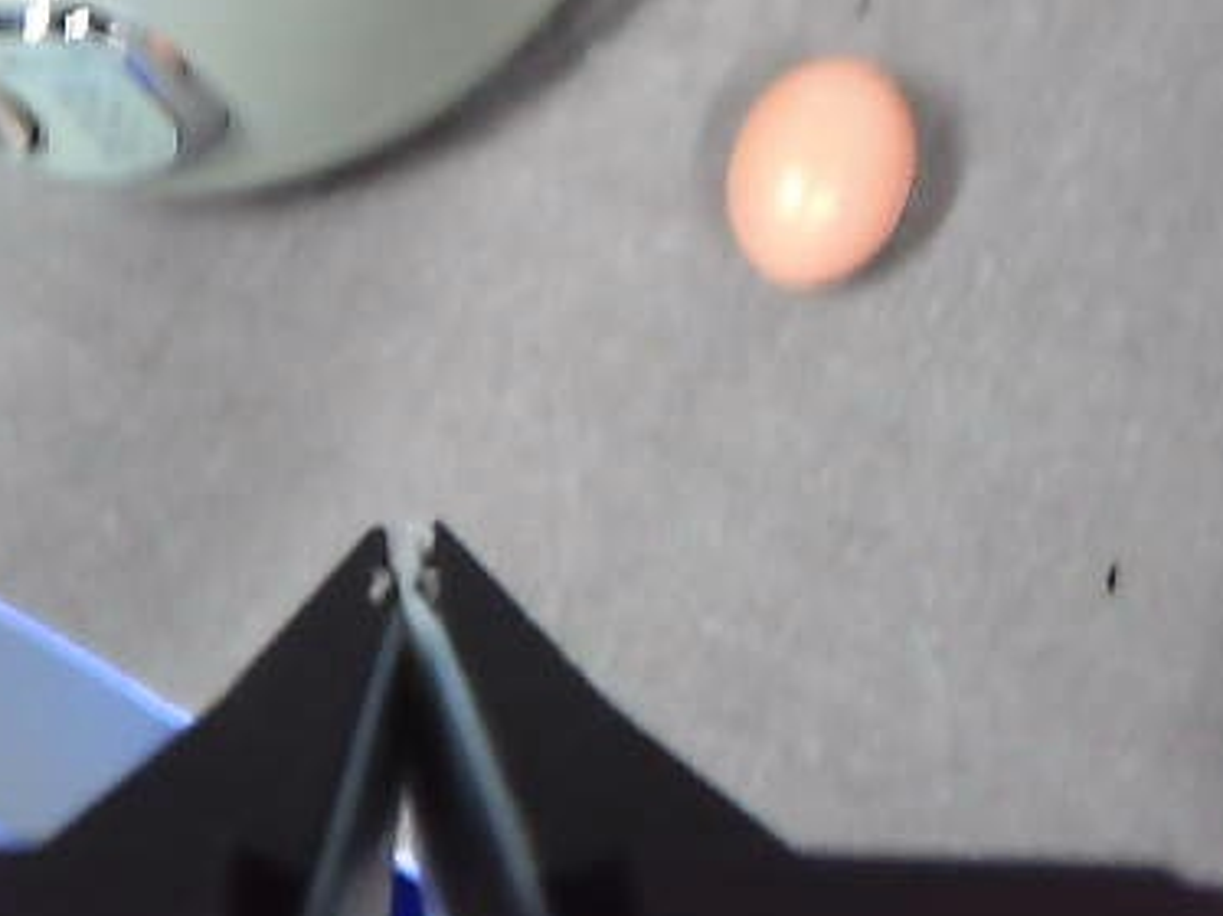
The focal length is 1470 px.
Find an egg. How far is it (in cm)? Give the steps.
Position in the image: (828, 145)
Edge pixels: (783, 286), (859, 59)
Size in pixels = sqrt((859 - 783)^2 + (286 - 59)^2) = 239 px
True size: about 6.0 cm
Depth = focal length * true size / size in pixels = 1470 * 6.0 / 239 = 36.9 cm
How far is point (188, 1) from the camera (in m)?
0.341
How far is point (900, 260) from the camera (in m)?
0.372
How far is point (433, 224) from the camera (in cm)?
42.1
